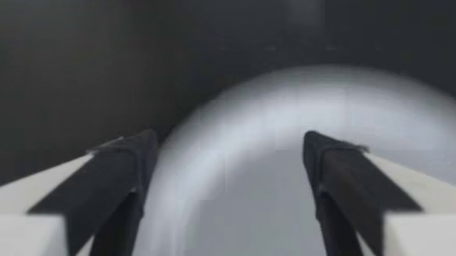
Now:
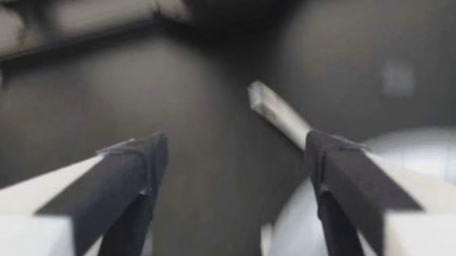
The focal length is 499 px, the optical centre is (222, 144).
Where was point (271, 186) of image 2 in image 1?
[143, 108]
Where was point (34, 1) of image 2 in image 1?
out of view
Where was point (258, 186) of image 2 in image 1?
[128, 107]
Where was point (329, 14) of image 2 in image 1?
out of view
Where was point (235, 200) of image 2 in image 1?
[99, 126]
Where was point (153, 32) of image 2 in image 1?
out of view
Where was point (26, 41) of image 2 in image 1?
out of view
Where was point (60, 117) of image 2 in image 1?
out of view
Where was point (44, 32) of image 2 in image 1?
out of view
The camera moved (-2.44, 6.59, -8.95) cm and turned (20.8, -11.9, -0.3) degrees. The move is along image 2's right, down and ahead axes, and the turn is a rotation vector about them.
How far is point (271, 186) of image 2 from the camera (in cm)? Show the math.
Match in image 1: (143, 108)
Lens distortion: small
Without the rotation = (143, 108) rotated by (-20.8, 11.9, 0.3) degrees = (247, 293)
Disparity in y = 293 - 186 = 107 px
Pixels from centre = 293 - 144 = 149 px
Depth = (focal length · move down - pixels from centre · move ahead) / disparity = (499 · 6.59 - 149 · (-8.95)) / 107 = (3288.41 - (-1333.55)) / 107 = 4621.96 / 107 = 43.2 cm
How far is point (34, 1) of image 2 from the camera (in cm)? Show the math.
Match in image 1: out of view, so can't triangulate
Depth ≈ 77.4 cm
